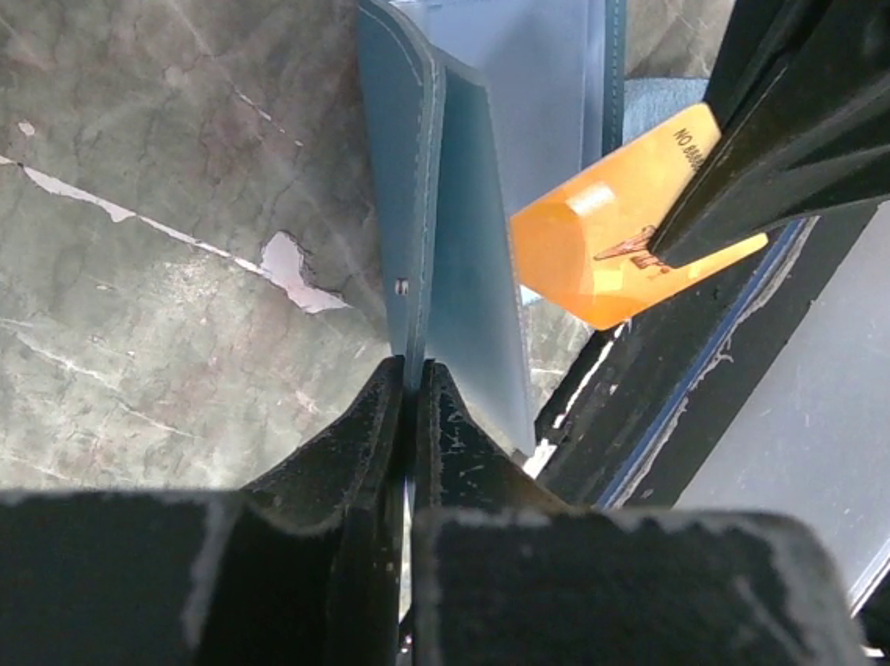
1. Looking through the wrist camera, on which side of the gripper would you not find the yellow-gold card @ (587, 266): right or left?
Left.
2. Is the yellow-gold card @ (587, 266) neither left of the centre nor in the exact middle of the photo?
Yes.
